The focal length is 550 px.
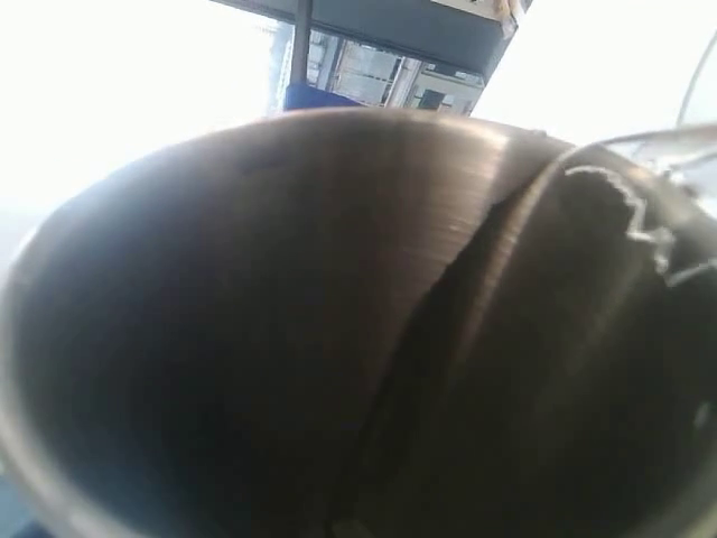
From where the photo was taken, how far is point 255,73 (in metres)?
3.16

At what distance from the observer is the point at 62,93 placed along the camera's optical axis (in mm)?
2320

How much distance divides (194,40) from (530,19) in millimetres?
2744

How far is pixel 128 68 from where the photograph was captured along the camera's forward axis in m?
2.64

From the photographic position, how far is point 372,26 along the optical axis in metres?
1.78

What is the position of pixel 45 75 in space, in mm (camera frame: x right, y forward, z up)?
(-1246, 2231, 675)

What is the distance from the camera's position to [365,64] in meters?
4.53

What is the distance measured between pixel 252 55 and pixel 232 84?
8.08 inches

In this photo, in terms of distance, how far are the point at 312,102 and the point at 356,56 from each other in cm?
334.8

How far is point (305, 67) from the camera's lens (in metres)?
1.51

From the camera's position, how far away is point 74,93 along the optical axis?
239.2cm

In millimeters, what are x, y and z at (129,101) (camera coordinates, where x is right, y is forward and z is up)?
(-1099, 2686, 691)

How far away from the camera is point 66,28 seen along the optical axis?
2280 mm

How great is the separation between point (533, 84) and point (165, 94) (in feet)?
9.01

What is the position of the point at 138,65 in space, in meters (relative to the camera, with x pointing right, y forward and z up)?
(-1.053, 2.681, 0.862)

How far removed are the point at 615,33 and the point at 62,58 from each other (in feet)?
8.01

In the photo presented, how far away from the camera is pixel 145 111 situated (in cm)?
272.0
